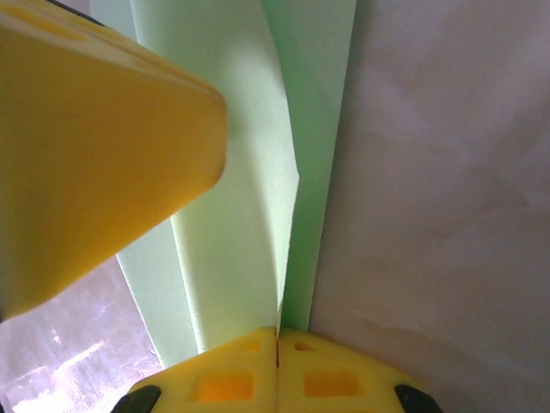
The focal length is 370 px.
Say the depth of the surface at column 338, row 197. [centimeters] 7.6 centimeters.
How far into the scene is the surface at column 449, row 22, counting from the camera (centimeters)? 5.8 centimeters.
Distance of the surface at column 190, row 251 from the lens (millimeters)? 107 millimeters.
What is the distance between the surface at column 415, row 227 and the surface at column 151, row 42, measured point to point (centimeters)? 8.1 centimeters.
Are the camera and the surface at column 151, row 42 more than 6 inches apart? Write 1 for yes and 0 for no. 0
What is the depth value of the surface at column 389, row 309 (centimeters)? 7.4 centimeters.
